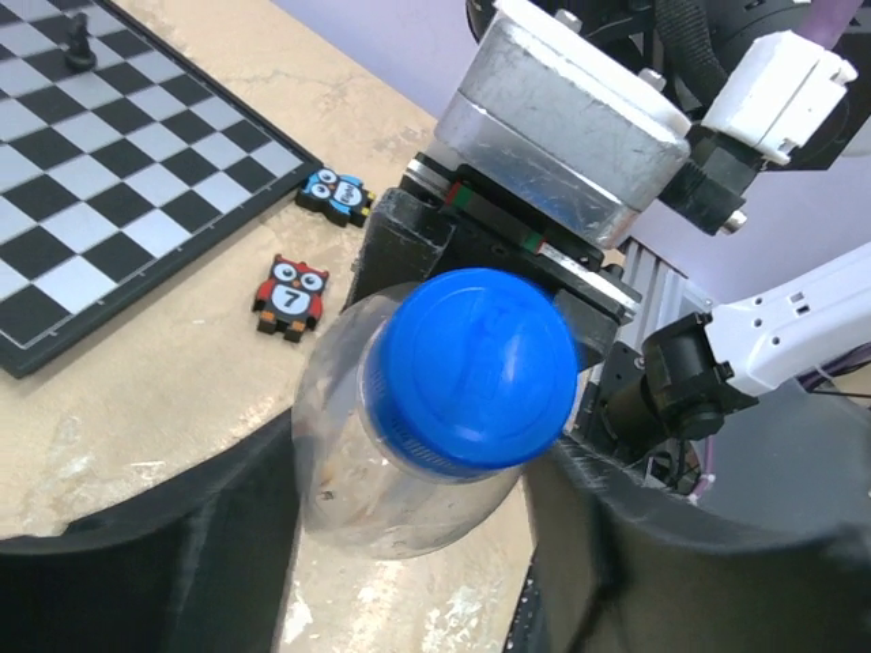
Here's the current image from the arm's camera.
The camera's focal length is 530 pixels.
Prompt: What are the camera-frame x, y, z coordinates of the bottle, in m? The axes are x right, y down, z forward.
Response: [-0.001, 0.007, 0.074]

